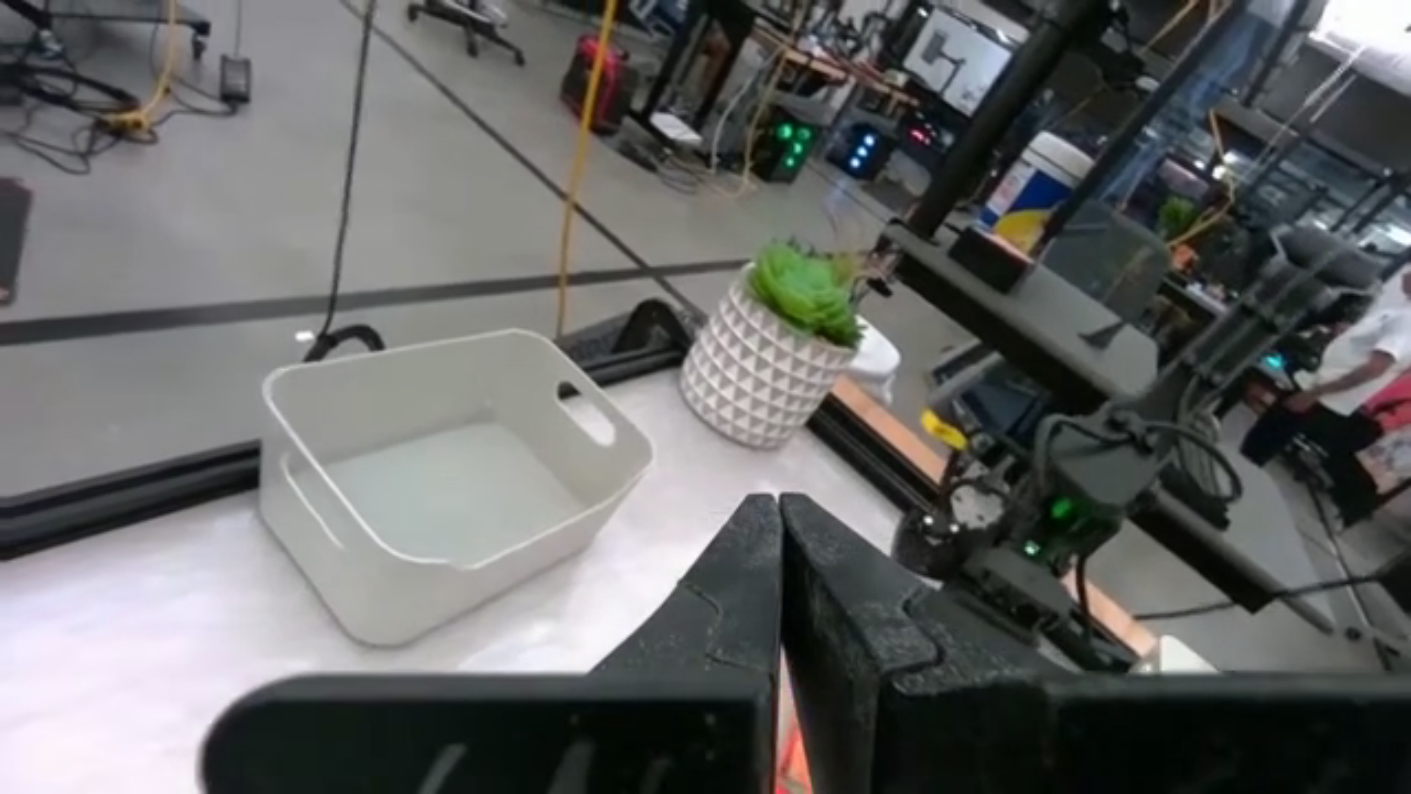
Judging by the image, how wide do you think the potted plant at 781,334 is? Answer in a sentence. Answer: Width-wise, the potted plant at 781,334 comes in at 123 millimeters.
Which has the larger distance to the camera, the white bin at 444,484 or the potted plant at 781,334? Answer in a sentence. Answer: In this photo, of the white bin at 444,484 and the potted plant at 781,334, the more distant one is the potted plant.
how long is the potted plant at 781,334 actually, not in the image
Answer in a sentence. Answer: A ruler laid along the potted plant at 781,334 would read about 196 millimeters.
